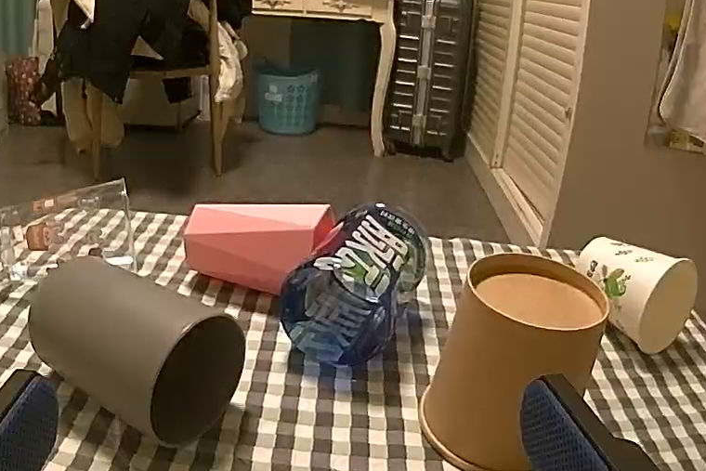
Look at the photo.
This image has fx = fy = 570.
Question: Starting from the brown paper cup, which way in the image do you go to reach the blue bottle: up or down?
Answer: up

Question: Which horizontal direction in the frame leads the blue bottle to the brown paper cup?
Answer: right

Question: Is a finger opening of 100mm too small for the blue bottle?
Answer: nope

